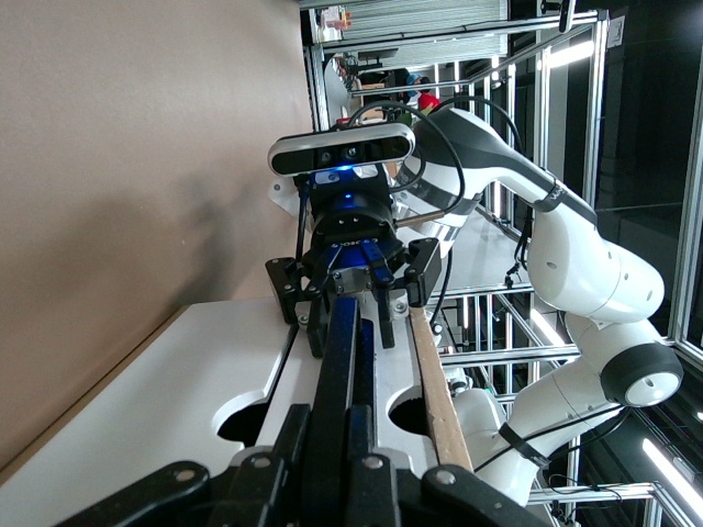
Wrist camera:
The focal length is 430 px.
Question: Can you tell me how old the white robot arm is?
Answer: No, I can't tell the arm's age from this picture.

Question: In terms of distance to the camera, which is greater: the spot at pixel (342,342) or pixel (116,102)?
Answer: pixel (116,102)

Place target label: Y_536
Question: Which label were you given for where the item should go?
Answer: The label I was given is Y_536.

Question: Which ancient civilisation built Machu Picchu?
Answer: The Inca

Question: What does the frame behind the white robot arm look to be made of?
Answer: It looks like it's made of silvery metal bars, possibly aluminium.

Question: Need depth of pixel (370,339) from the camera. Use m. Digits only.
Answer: 0.237

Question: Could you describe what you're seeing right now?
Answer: I see a white robot arm with a black gripper and a camera-like bar mounted on it, near white panels with rounded openings, with metal framing and bright strip lights in the background.

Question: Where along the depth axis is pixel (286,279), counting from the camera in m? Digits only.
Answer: 0.303

